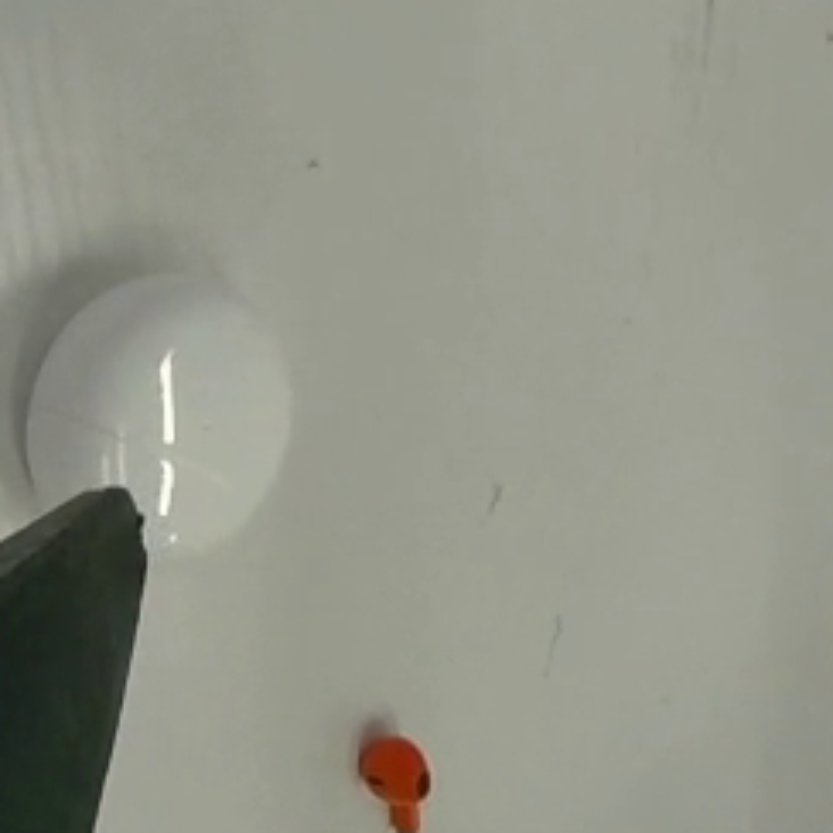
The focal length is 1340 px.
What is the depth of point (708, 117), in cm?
38.4
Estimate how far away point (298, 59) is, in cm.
24.4
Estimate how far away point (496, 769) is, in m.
0.345
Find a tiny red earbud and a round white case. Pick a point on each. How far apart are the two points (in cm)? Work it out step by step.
Tiny red earbud: at (397, 783), depth ≈ 29.7 cm
Round white case: at (162, 414), depth ≈ 21.0 cm
Gap in the image plane ≈ 9.2 cm
Depth gap = 29.7 − 21.0 = 8.7 cm
Total distance = √(gap in the image plane² + depth gap²) = √(9.2² + 8.7²) = 12.7 cm
